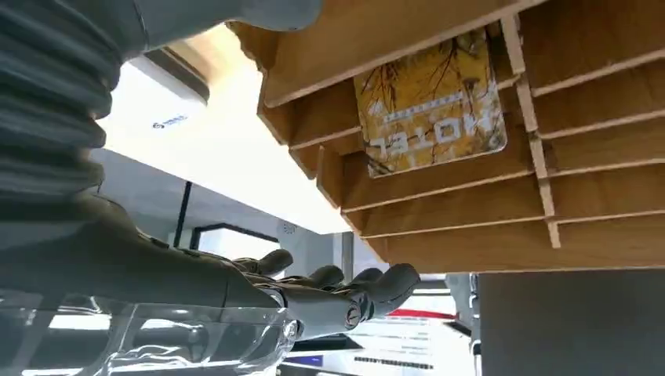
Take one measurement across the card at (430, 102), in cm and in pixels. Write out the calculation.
Real size ≈ 5.4 cm
Edge pixels: (358, 118), (496, 88)
Apparent size = sqrt((496 - 358)^2 + (118 - 88)^2) = 141 px
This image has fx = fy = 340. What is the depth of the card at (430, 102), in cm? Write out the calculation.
Distance from the camera = focal length * real size / apparent size = 340 * 5.4 / 141 = 13.0 cm
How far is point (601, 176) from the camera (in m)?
0.155
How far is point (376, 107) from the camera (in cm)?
14.1
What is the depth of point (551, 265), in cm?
17.5
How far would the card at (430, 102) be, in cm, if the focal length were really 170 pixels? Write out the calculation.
Distance from the camera = focal length * real size / apparent size = 170 * 5.4 / 141 = 6.5 cm
